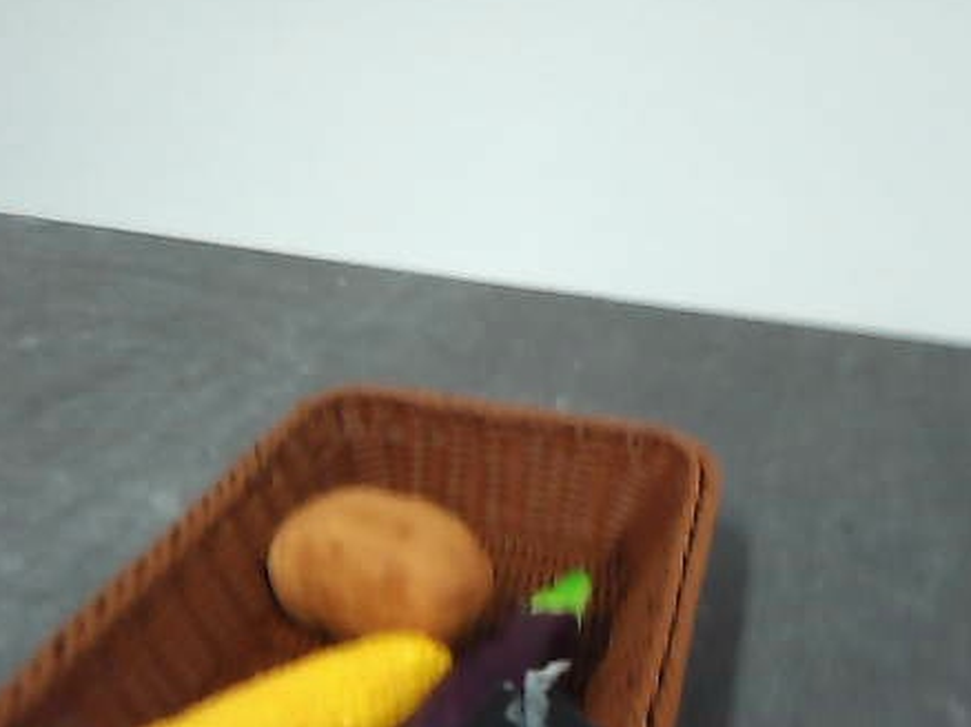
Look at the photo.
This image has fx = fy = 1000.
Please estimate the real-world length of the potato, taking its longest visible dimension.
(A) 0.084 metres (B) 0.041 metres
A
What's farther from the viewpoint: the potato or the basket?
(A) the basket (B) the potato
A
